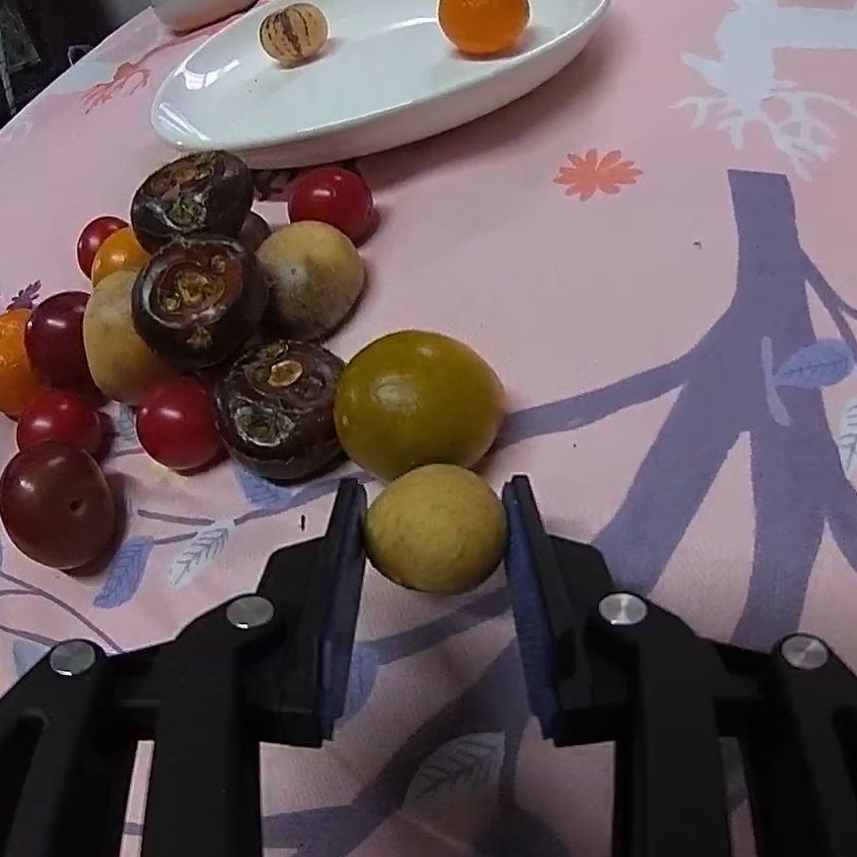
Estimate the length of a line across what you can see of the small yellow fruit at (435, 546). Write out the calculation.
Real size ≈ 2.4 cm
Edge pixels: (435, 464), (435, 593)
Size in pixels = 593 − 464 = 129 px
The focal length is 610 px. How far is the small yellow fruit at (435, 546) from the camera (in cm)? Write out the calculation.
Distance from the camera = focal length × real size ÷ size in pixels = 610 × 2.4 ÷ 129 = 11.3 cm
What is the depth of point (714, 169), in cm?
20.6
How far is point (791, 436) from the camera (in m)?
0.138
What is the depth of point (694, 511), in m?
0.134
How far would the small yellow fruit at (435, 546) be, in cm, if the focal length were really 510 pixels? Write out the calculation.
Distance from the camera = focal length × real size ÷ size in pixels = 510 × 2.4 ÷ 129 = 9.5 cm
